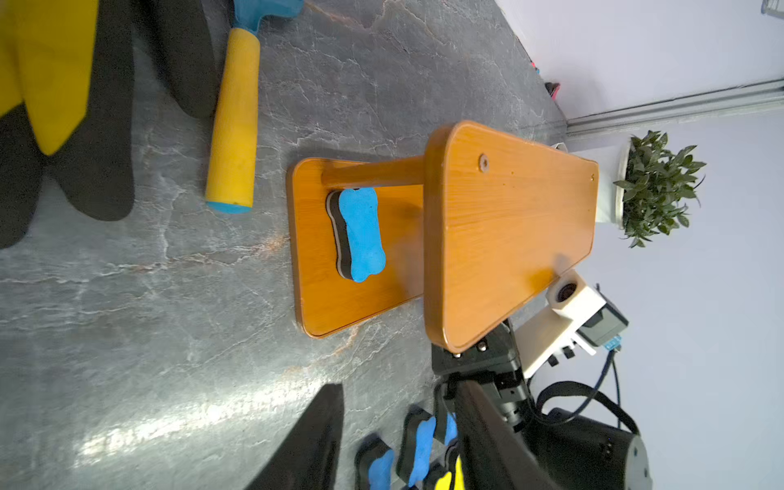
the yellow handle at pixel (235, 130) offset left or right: left 9.3 centimeters
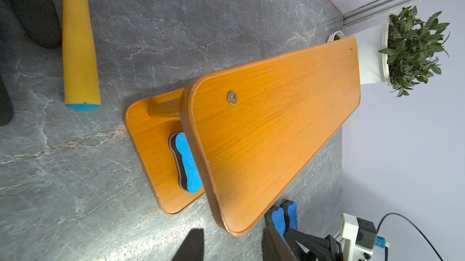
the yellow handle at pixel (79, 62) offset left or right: left 12.7 centimeters
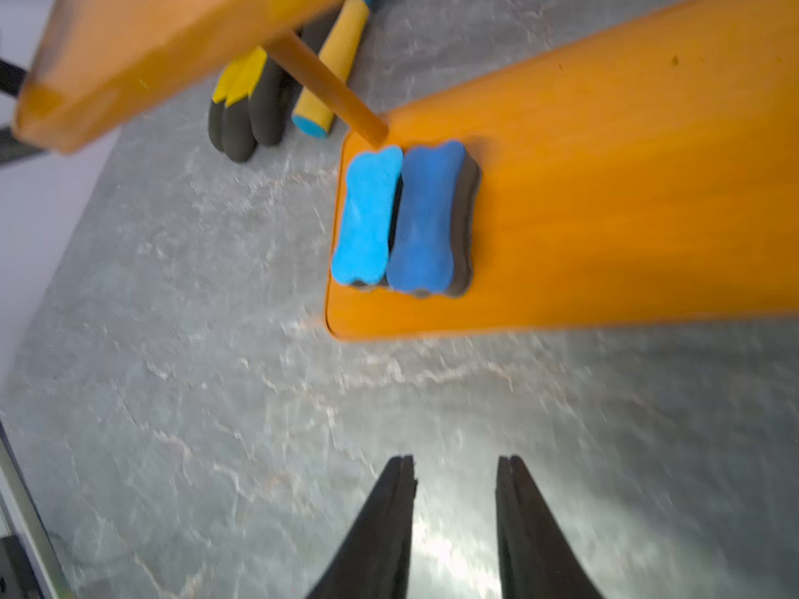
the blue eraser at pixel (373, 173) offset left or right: left 4.4 centimeters
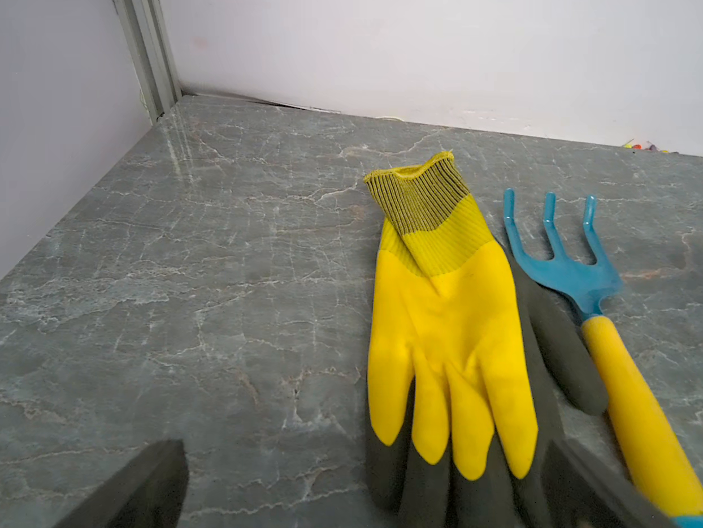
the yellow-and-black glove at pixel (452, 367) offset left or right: right 4.8 centimeters
